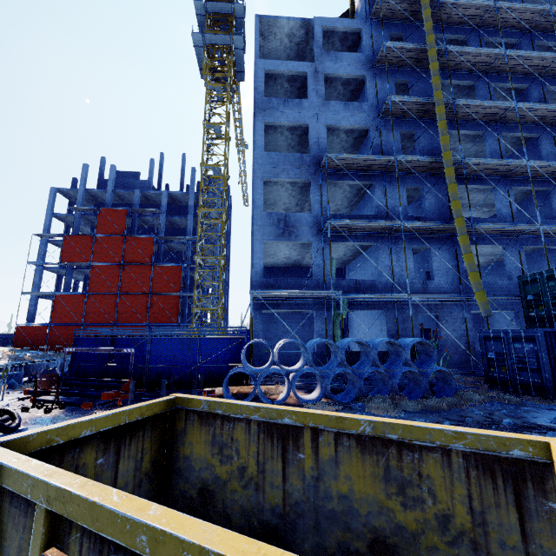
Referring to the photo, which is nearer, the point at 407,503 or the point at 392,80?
the point at 407,503

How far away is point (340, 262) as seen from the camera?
22875mm

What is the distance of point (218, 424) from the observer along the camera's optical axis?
302cm

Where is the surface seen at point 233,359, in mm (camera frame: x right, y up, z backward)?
(-1858, -3374, -11547)

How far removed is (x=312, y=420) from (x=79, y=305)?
138 feet

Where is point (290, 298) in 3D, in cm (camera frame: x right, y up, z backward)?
(67, -109, -1484)

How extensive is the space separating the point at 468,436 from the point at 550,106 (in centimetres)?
2480

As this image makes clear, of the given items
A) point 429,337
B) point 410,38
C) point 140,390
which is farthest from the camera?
point 410,38

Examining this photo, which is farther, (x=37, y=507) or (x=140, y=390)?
(x=140, y=390)

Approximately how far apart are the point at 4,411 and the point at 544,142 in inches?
1131

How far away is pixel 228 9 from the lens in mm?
32062

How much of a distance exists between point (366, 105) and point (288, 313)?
16.0 m

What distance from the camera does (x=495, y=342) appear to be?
1186 cm

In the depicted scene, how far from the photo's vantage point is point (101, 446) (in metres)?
2.63

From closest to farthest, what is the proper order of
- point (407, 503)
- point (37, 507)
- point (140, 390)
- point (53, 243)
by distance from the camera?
1. point (37, 507)
2. point (407, 503)
3. point (140, 390)
4. point (53, 243)

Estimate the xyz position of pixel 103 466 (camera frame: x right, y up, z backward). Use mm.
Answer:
(-1651, -1791, -2635)

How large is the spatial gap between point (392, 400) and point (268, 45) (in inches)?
1005

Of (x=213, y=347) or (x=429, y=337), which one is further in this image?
(x=429, y=337)

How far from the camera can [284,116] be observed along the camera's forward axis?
58.6ft

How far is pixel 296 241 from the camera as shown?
16.3 m

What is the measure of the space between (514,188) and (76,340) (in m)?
26.6

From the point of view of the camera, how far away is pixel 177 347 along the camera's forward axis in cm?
1149

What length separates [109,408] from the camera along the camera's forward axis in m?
9.33
